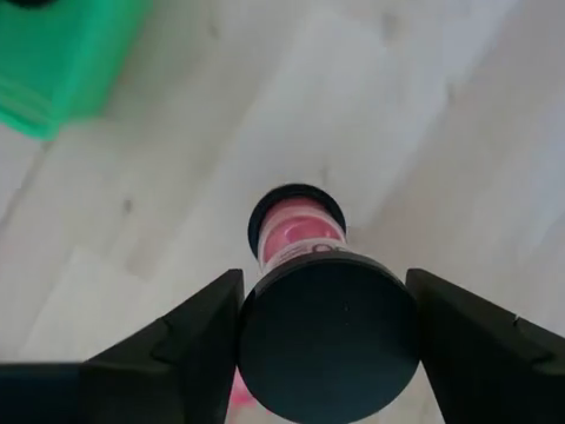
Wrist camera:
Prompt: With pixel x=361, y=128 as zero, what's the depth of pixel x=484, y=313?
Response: Approx. -5.5 inches

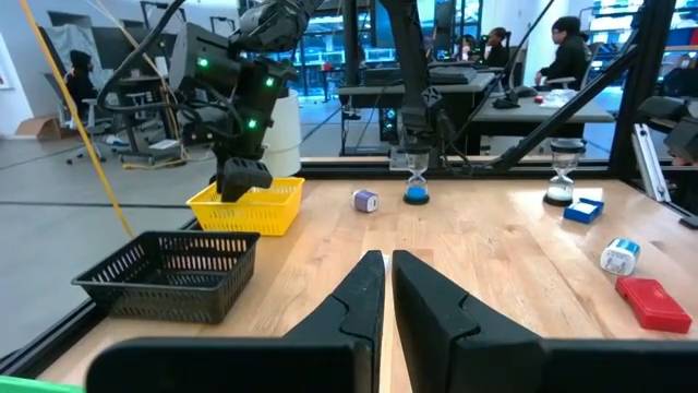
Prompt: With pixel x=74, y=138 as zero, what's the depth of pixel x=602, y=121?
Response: Approx. -156.7 inches

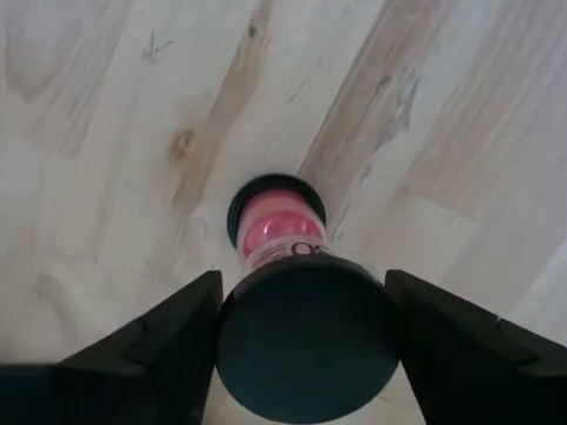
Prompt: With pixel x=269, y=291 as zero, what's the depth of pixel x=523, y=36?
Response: Approx. 3.1 inches

